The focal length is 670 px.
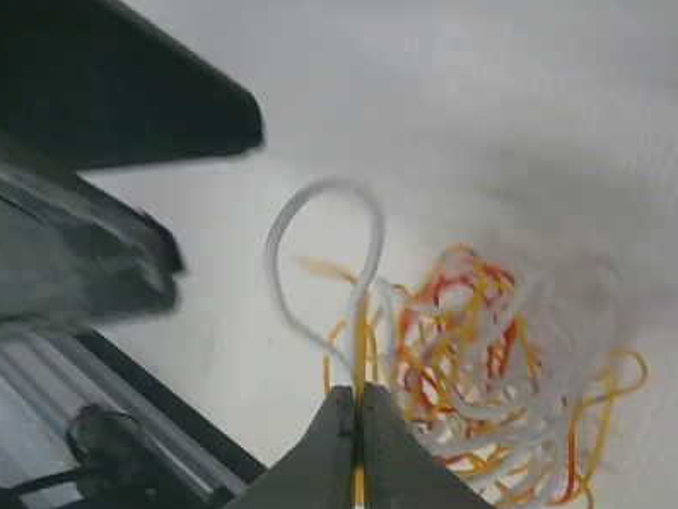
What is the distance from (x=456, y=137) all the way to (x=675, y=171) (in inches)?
3.07

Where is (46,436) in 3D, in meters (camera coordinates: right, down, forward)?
(-0.222, 0.138, 0.502)

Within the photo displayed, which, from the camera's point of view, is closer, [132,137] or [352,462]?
[352,462]

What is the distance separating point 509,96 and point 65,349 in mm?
372

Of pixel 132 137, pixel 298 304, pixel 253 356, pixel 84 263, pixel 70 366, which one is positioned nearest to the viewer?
pixel 84 263

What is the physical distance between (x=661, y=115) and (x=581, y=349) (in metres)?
0.077

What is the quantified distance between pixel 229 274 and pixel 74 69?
0.199 m

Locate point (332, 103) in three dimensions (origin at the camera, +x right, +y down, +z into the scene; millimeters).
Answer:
(-3, -63, 288)

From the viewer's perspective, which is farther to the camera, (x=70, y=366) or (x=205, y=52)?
(x=70, y=366)

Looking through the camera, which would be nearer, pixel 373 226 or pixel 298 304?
pixel 373 226

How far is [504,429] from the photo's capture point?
0.215 metres

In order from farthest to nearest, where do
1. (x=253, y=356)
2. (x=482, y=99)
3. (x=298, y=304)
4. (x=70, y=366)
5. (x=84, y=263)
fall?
(x=70, y=366)
(x=253, y=356)
(x=298, y=304)
(x=482, y=99)
(x=84, y=263)

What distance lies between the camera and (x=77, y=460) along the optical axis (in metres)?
0.439

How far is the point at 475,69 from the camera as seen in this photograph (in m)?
0.241

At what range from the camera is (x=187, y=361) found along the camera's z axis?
0.372m

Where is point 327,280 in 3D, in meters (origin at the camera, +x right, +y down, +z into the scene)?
(-0.005, 0.012, 0.295)

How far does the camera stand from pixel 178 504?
0.374m

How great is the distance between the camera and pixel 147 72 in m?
0.147

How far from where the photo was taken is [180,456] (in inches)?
15.10

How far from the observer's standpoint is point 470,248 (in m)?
0.246

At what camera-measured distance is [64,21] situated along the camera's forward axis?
0.144m

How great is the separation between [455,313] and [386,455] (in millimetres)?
144

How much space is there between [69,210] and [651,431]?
187 mm
